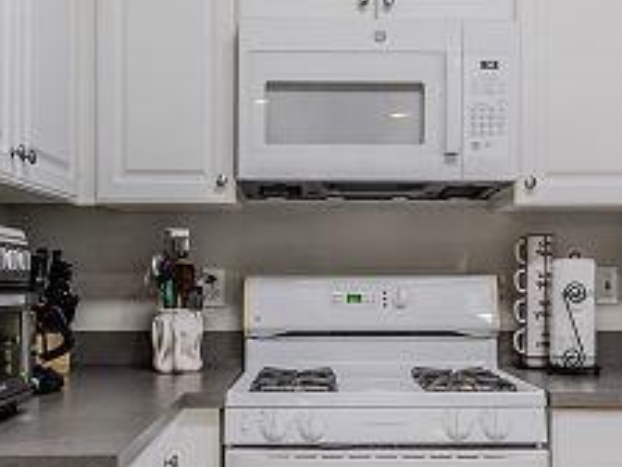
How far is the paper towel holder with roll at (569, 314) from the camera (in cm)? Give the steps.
Opposite edges: (572, 256), (572, 372)
Physical size ≈ 31.0 cm
Size in pixels = 372 − 256 = 116 px
Focal length ≈ 1020 px
Distance from the camera = focal length × physical size / size in pixels = 1020 × 31.0 / 116 = 272.6 cm
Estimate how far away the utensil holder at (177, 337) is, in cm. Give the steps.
Opposite edges: (177, 308), (177, 373)
Physical size ≈ 17.8 cm
Size in pixels = 373 − 308 = 65 px
Distance from the camera = focal length × physical size / size in pixels = 1020 × 17.8 / 65 = 279.3 cm
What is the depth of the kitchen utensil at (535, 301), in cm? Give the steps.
Opposite edges: (535, 233), (528, 368)
Physical size ≈ 38.0 cm
Size in pixels = √((535 − 528)² + (368 − 233)²) = 135 px
Distance from the camera = focal length × physical size / size in pixels = 1020 × 38.0 / 135 = 287.1 cm
